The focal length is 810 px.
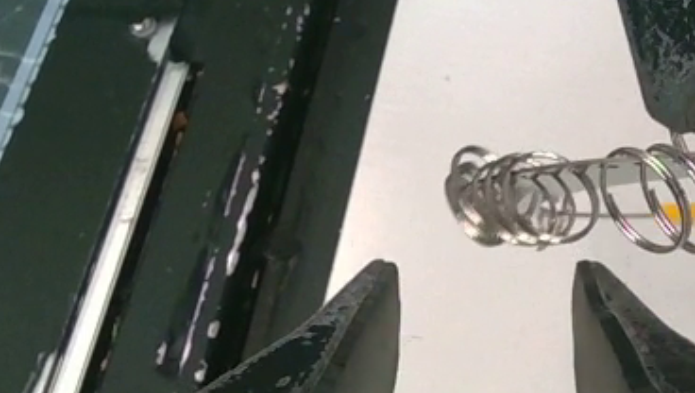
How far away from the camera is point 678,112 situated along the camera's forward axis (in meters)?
0.123

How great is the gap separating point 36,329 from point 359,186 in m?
0.142

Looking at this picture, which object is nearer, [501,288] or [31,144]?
[501,288]

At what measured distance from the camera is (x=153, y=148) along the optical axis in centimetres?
37.9

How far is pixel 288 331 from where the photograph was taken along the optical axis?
1.119 feet

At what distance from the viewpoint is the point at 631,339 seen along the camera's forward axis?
99mm

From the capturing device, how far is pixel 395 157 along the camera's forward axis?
357 mm

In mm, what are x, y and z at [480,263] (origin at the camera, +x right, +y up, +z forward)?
(56, -28, 332)

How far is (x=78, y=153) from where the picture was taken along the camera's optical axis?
0.385 meters

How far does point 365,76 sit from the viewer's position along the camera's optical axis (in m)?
0.383

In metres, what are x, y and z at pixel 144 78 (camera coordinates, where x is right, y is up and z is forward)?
(-0.090, 0.054, 0.394)

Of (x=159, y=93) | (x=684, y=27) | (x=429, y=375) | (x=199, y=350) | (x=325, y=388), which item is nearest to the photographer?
(x=325, y=388)

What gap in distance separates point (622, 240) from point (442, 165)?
83 mm

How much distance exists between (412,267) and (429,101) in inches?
3.06

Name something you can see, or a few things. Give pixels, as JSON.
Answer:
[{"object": "keyring", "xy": [669, 193]}]

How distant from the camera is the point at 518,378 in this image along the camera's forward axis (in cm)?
31.1

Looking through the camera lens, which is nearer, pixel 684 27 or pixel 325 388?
pixel 325 388

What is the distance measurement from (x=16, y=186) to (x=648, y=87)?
0.318 meters
